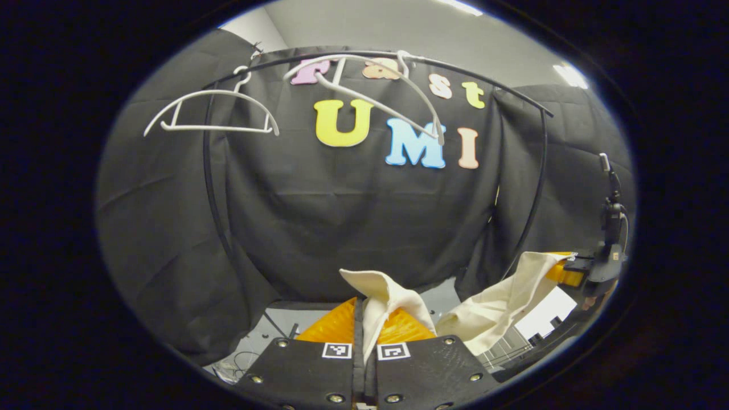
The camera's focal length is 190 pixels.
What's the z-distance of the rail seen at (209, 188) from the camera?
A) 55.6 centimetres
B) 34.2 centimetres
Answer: B) 34.2 centimetres
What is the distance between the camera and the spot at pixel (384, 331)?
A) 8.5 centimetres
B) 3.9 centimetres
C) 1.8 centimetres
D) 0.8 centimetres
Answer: A) 8.5 centimetres
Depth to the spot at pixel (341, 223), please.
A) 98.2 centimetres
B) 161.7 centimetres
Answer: A) 98.2 centimetres
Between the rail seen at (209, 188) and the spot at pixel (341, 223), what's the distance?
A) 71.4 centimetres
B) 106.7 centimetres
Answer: A) 71.4 centimetres
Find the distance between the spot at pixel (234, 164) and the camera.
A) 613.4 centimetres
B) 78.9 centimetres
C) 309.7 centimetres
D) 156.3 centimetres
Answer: B) 78.9 centimetres
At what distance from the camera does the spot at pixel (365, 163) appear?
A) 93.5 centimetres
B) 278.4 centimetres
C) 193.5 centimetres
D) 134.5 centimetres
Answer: A) 93.5 centimetres
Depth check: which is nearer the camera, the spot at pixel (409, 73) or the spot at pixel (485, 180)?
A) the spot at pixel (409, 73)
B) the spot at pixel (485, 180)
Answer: A) the spot at pixel (409, 73)
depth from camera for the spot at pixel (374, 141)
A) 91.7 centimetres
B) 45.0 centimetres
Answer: A) 91.7 centimetres
